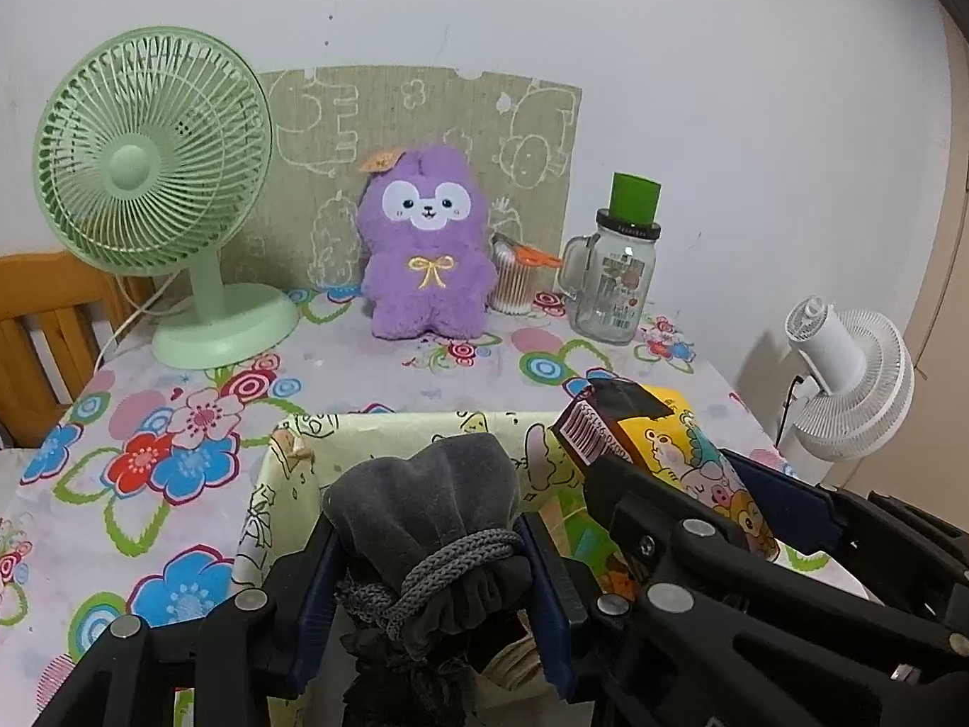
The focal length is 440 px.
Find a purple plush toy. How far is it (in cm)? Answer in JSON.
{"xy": [421, 216], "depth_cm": 40.4}
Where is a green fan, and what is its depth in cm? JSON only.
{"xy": [154, 145], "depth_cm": 22.4}
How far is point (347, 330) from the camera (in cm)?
45.3
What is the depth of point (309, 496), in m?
0.198
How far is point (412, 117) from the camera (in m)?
0.422
